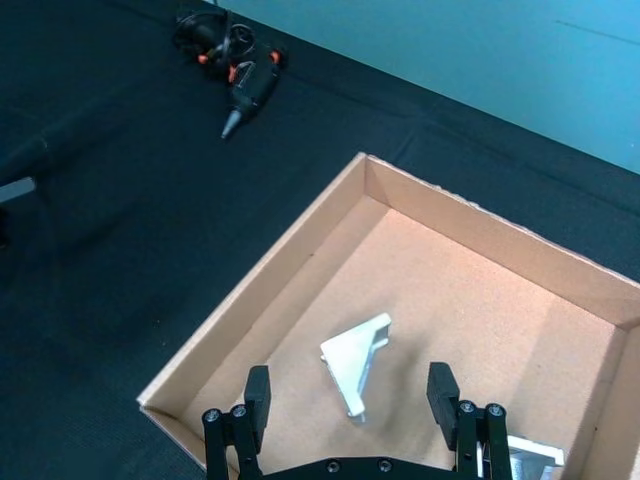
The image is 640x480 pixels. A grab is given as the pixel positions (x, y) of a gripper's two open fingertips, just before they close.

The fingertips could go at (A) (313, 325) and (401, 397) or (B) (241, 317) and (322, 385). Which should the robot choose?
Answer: A

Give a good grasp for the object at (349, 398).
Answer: [[308, 347], [388, 382]]

